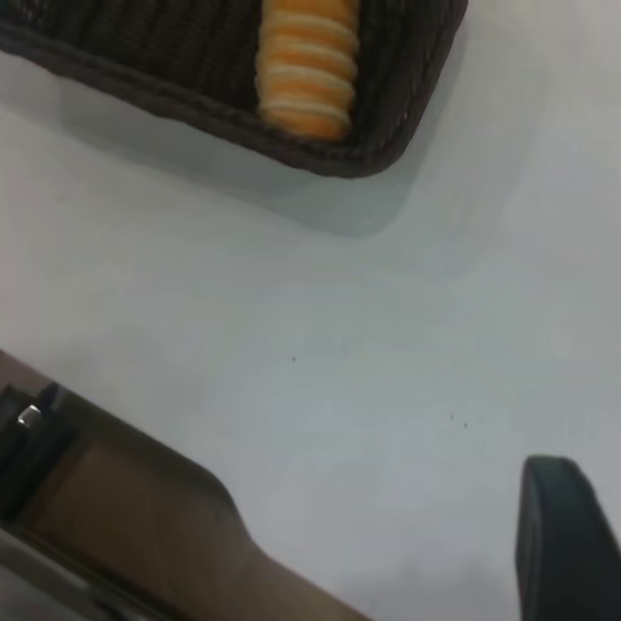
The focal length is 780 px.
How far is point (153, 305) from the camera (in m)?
0.498
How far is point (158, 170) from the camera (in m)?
0.524
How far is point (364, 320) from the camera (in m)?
0.500
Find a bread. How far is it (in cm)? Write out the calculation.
Pixel: (309, 65)
Endpoints: (256, 68), (356, 71)
Apparent size = sqrt((356 - 256)^2 + (71 - 68)^2) = 100 px
Real size ≈ 6.2 cm
Distance = focal length * real size / apparent size = 780 * 6.2 / 100 = 48.4 cm
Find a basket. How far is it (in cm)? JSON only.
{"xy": [383, 117], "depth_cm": 45.2}
